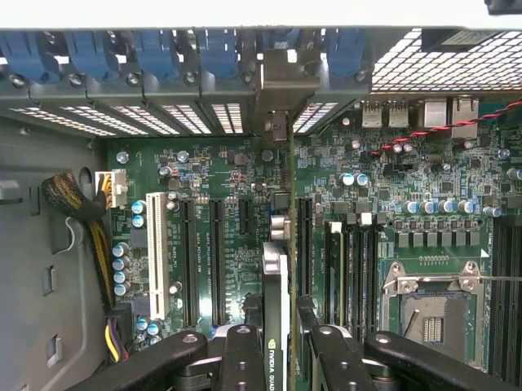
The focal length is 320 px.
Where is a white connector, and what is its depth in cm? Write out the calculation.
Position in the image: (157, 199)
Edge pixels: (155, 192), (160, 318)
Span in the image = sqrt((160 - 155)^2 + (318 - 192)^2) = 126 px
Physical span ≈ 8.5 cm
Depth = focal length * physical span / span in the image = 320 * 8.5 / 126 = 21.6 cm
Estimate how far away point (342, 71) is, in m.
0.110
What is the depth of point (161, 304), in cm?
21.5
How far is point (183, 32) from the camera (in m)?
0.108
